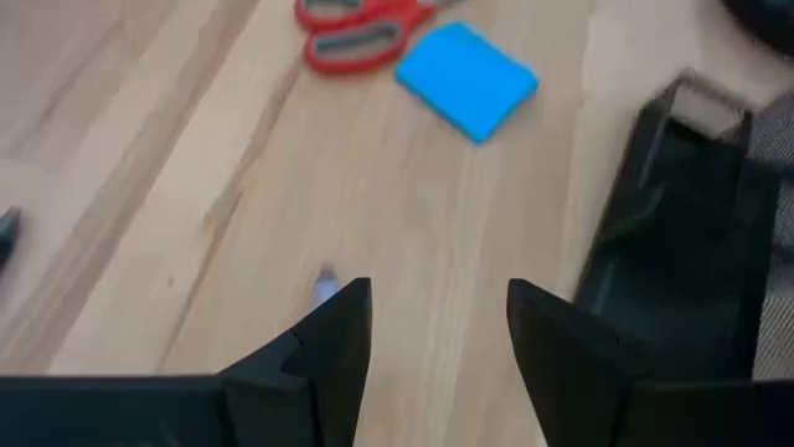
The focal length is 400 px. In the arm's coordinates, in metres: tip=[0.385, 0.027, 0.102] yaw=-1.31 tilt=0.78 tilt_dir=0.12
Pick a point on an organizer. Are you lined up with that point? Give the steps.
Organizer: at (695, 236)
Spot straight below the gripper: (391, 344)
Offset right in the picture: about 0.170 m
Offset up in the picture: about 0.057 m
Picture right, in the arm's axes = (cos(yaw), sin(yaw)) = (cos(-1.31), sin(-1.31)) = (0.258, -0.966)
Picture up, in the arm's axes = (-sin(yaw), cos(yaw)) = (0.966, 0.258)
Move = offset right * picture right + offset up * picture up = 0.170 * (0.258, -0.966) + 0.057 * (0.966, 0.258) = (0.099, -0.150) m
Goal = tip + move = (0.385, 0.027) + (0.099, -0.150) = (0.484, -0.123) m
Length of the move = sqrt(0.099^2 + (-0.150)^2) = 0.180 m
Lined up (within 0.02 m)? 0.180 >= 0.02, so no
